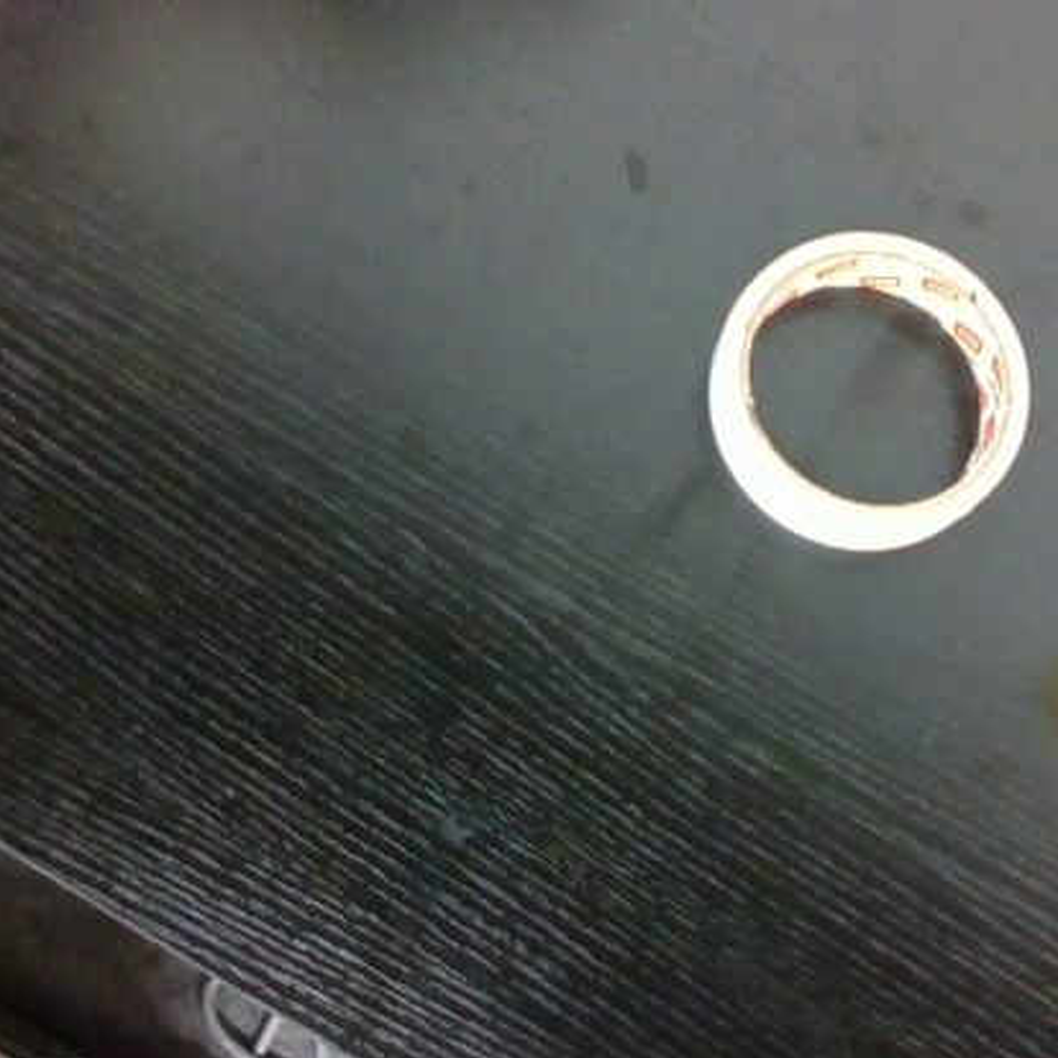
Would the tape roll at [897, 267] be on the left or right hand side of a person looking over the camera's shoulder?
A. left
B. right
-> B
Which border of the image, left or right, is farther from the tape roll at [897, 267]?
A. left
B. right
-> A
